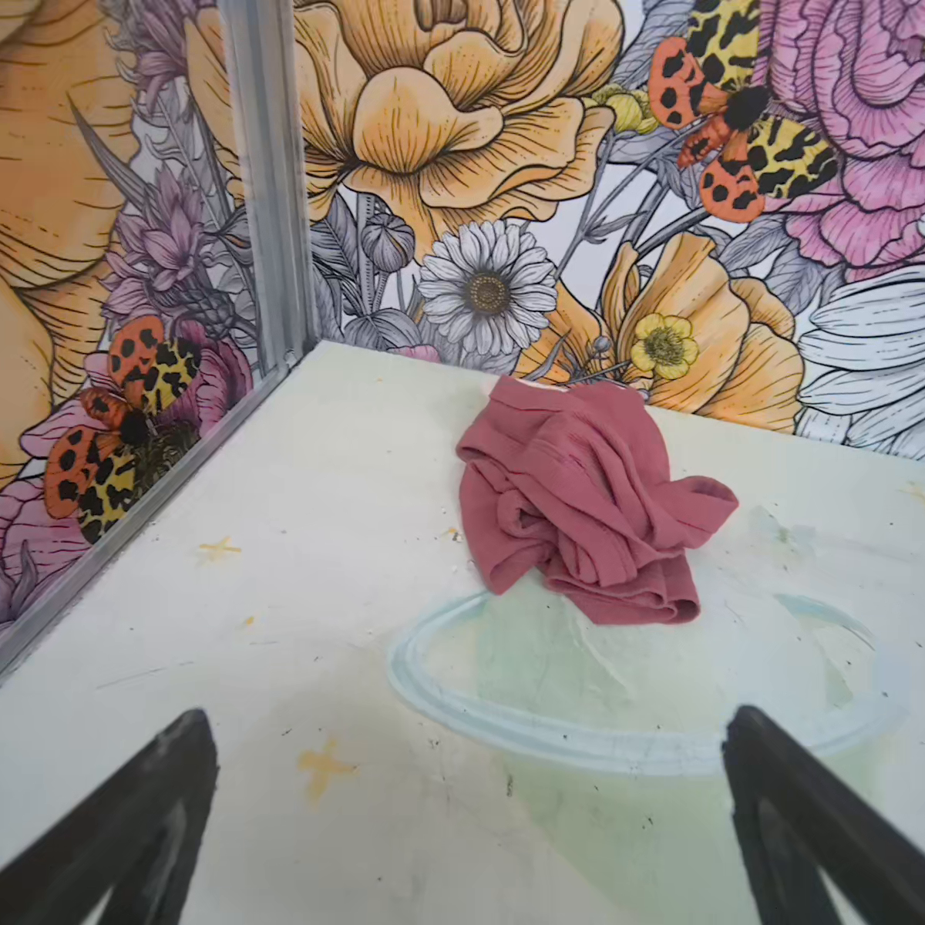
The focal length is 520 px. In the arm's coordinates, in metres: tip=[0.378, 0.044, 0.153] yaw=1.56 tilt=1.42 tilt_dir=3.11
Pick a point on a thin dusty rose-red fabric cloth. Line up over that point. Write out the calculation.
Thin dusty rose-red fabric cloth: pixel (576, 506)
Spot straight below the gripper: below the image
Offset right in the image ≈ 0.064 m
Offset up in the image ≈ 0.154 m
Image right, in the arm's axes = (cos(yaw), sin(yaw)) = (cos(1.56), sin(1.56)) = (0.011, 1.000)
Image up, in the arm's axes = (-sin(yaw), cos(yaw)) = (-1.000, 0.011)
Move = offset right * image right + offset up * image up = 0.064 * (0.011, 1.000) + 0.154 * (-1.000, 0.011) = (-0.153, 0.066) m
Goal = tip + move = (0.378, 0.044) + (-0.153, 0.066) = (0.225, 0.110) m
Length of the move = sqrt((-0.153)^2 + 0.066^2) = 0.167 m
Already lined up (within 0.02 m)? 0.167 >= 0.02, so no
